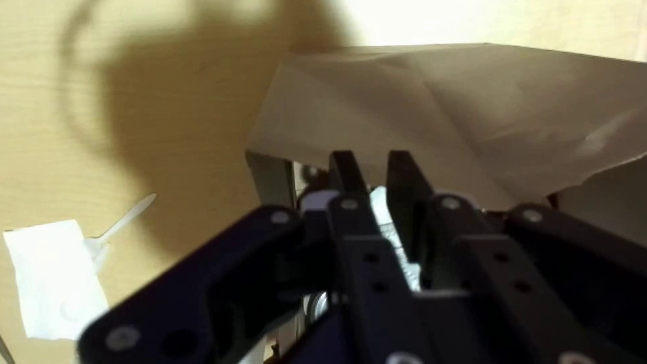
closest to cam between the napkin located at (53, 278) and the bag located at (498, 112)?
the bag
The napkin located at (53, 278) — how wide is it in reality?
roughly 11.2 cm
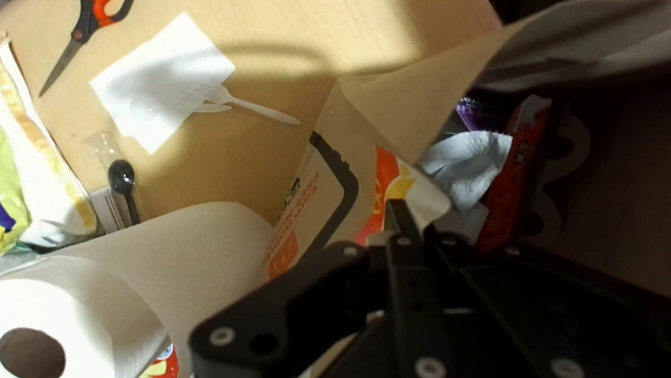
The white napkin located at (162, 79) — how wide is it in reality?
roughly 11.3 cm
